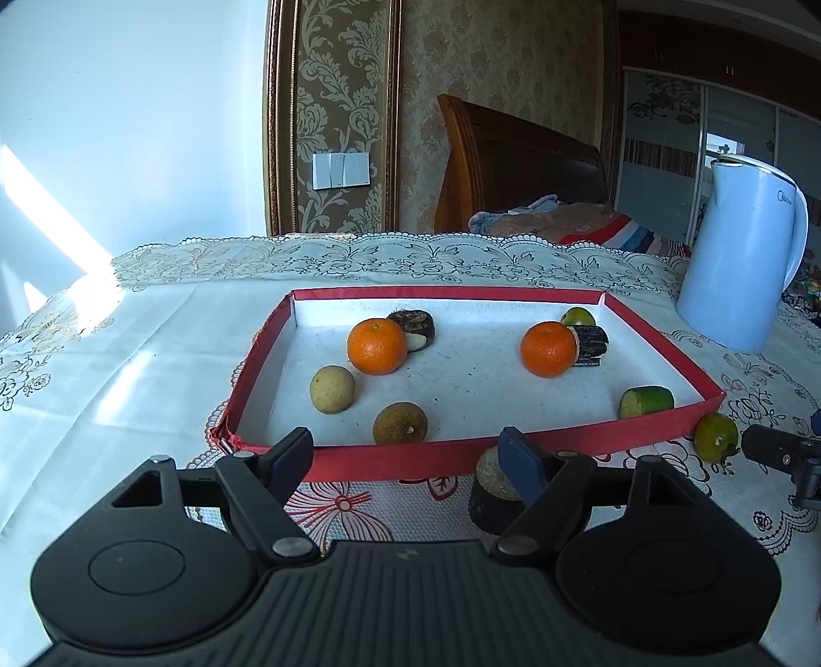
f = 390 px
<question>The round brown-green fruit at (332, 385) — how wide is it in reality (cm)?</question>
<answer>2.8 cm</answer>
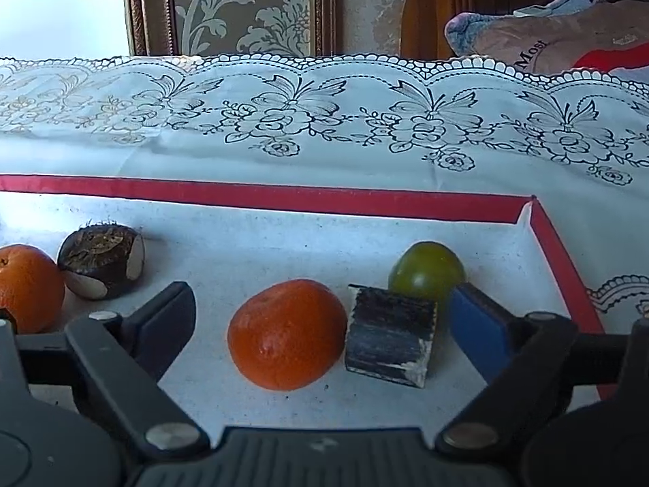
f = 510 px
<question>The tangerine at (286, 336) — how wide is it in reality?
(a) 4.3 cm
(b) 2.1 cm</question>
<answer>(a) 4.3 cm</answer>
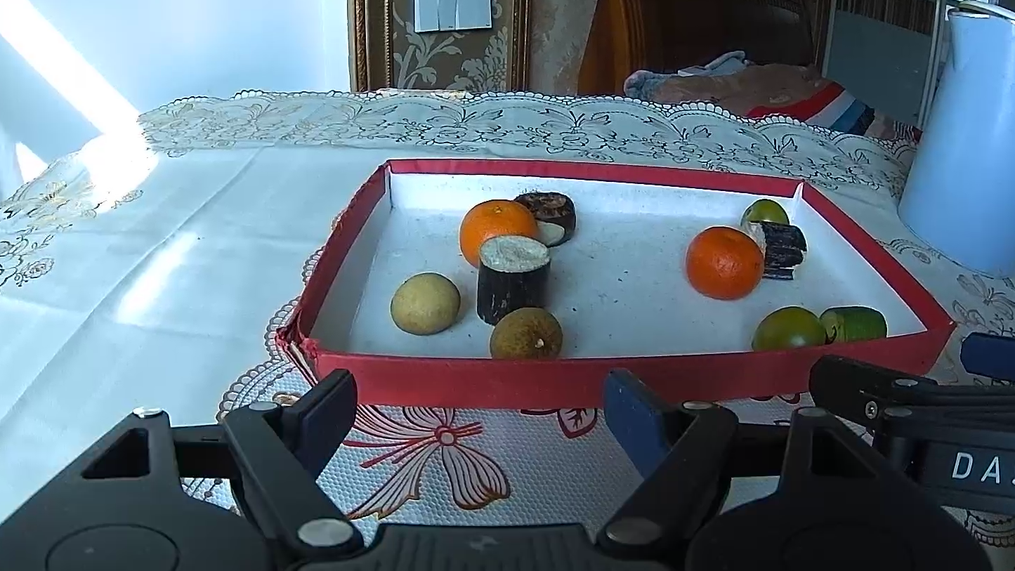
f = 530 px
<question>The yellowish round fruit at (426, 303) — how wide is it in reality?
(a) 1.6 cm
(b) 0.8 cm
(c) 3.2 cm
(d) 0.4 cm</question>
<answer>(c) 3.2 cm</answer>
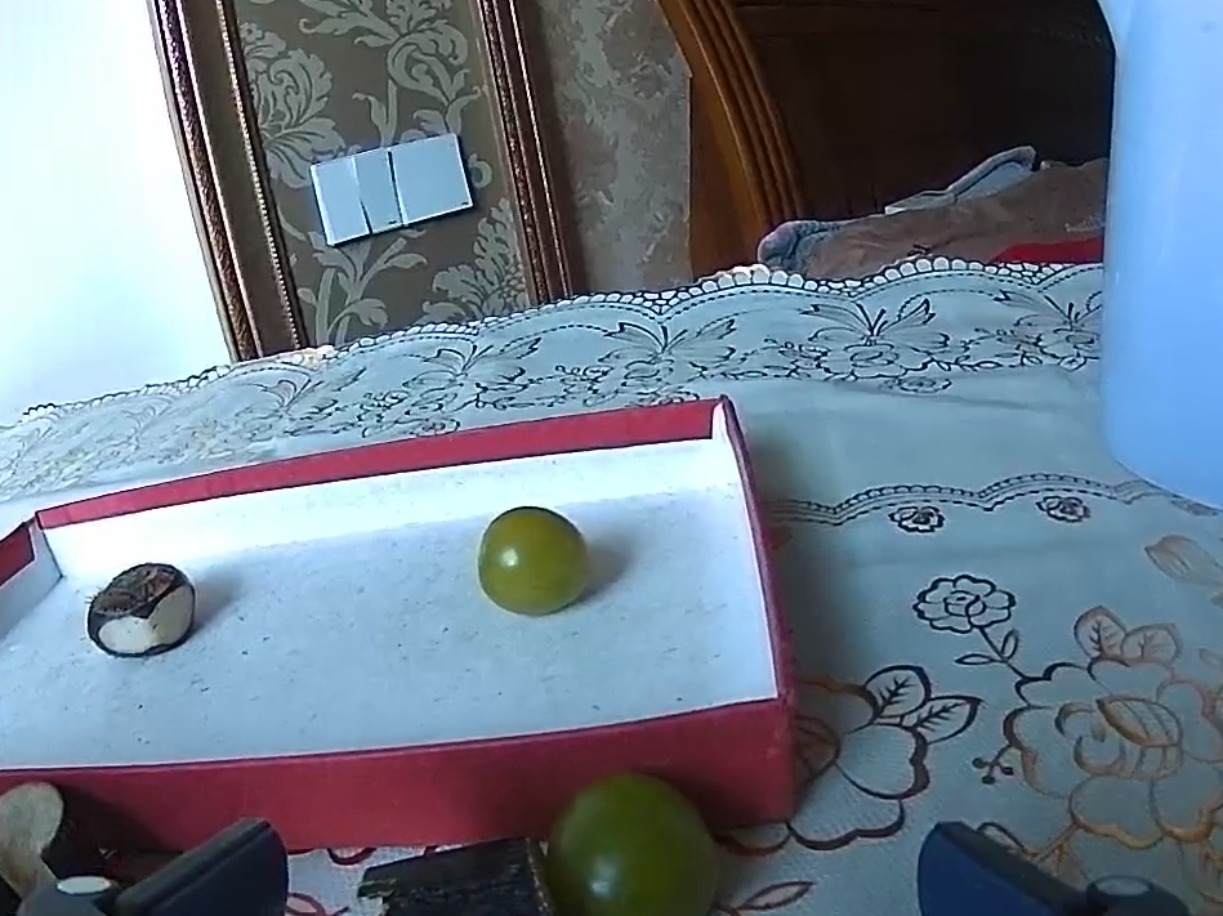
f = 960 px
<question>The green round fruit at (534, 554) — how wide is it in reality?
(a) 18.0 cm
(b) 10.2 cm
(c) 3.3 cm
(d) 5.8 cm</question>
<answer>(c) 3.3 cm</answer>
